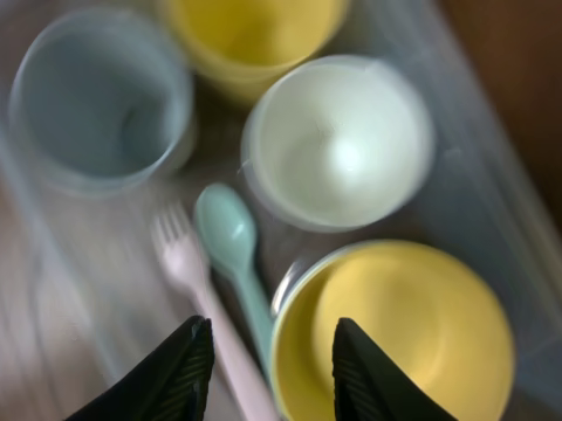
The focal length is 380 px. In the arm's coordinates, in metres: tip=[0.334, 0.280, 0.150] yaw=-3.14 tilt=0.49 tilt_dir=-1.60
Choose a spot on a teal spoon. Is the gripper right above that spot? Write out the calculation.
Teal spoon: at (226, 227)
Spot straight below the gripper: (265, 277)
Gap right in the picture ≈ -0.026 m
Gap up in the picture ≈ 0.033 m
Picture right, in the arm's axes = (cos(yaw), sin(yaw)) = (cos(-3.14), sin(-3.14)) = (-1.000, -0.002)
Picture up, in the arm's axes = (-sin(yaw), cos(yaw)) = (0.002, -1.000)
Move = gap right * picture right + gap up * picture up = -0.026 * (-1.000, -0.002) + 0.033 * (0.002, -1.000) = (0.026, -0.033) m
Target = tip + move = (0.334, 0.280) + (0.026, -0.033) = (0.360, 0.247) m
Length of the move = sqrt(0.026^2 + (-0.033)^2) = 0.042 m
Lined up (within 0.02 m)? 0.042 >= 0.02, so no
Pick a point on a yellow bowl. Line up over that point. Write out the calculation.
Yellow bowl: at (392, 284)
Spot straight below the gripper: (265, 277)
Gap right in the picture ≈ 0.077 m
Gap up in the picture ≈ -0.002 m
Picture right, in the arm's axes = (cos(yaw), sin(yaw)) = (cos(-3.14), sin(-3.14)) = (-1.000, -0.002)
Picture up, in the arm's axes = (-sin(yaw), cos(yaw)) = (0.002, -1.000)
Move = gap right * picture right + gap up * picture up = 0.077 * (-1.000, -0.002) + (-0.002) * (0.002, -1.000) = (-0.077, 0.002) m
Target = tip + move = (0.334, 0.280) + (-0.077, 0.002) = (0.257, 0.282) m
Length of the move = sqrt((-0.077)^2 + 0.002^2) = 0.077 m
Lined up before the move (within 0.02 m)? 0.077 >= 0.02, so no
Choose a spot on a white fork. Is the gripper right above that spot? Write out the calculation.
White fork: at (182, 255)
Spot straight below the gripper: (265, 277)
Gap right in the picture ≈ -0.055 m
Gap up in the picture ≈ 0.014 m
Picture right, in the arm's axes = (cos(yaw), sin(yaw)) = (cos(-3.14), sin(-3.14)) = (-1.000, -0.002)
Picture up, in the arm's axes = (-sin(yaw), cos(yaw)) = (0.002, -1.000)
Move = gap right * picture right + gap up * picture up = -0.055 * (-1.000, -0.002) + 0.014 * (0.002, -1.000) = (0.055, -0.014) m
Target = tip + move = (0.334, 0.280) + (0.055, -0.014) = (0.389, 0.266) m
Length of the move = sqrt(0.055^2 + (-0.014)^2) = 0.057 m
Lined up (within 0.02 m)? 0.057 >= 0.02, so no
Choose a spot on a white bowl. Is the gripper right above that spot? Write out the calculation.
White bowl: at (337, 133)
Spot straight below the gripper: (265, 277)
Gap right in the picture ≈ 0.033 m
Gap up in the picture ≈ 0.076 m
Picture right, in the arm's axes = (cos(yaw), sin(yaw)) = (cos(-3.14), sin(-3.14)) = (-1.000, -0.002)
Picture up, in the arm's axes = (-sin(yaw), cos(yaw)) = (0.002, -1.000)
Move = gap right * picture right + gap up * picture up = 0.033 * (-1.000, -0.002) + 0.076 * (0.002, -1.000) = (-0.033, -0.076) m
Target = tip + move = (0.334, 0.280) + (-0.033, -0.076) = (0.301, 0.204) m
Length of the move = sqrt((-0.033)^2 + (-0.076)^2) = 0.083 m
Lined up (within 0.02 m)? 0.083 >= 0.02, so no
